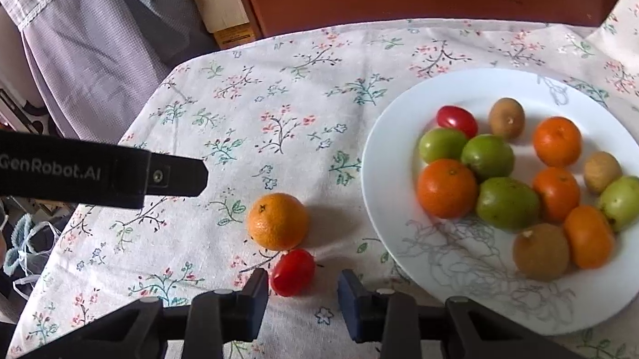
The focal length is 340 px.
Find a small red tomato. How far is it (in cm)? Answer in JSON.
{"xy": [293, 274], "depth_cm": 16.8}
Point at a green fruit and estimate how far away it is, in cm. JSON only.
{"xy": [508, 204], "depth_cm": 14.4}
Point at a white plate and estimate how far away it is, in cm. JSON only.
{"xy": [464, 257], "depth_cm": 15.2}
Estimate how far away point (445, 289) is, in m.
0.141
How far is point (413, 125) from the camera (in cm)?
21.6
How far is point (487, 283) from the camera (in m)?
0.139
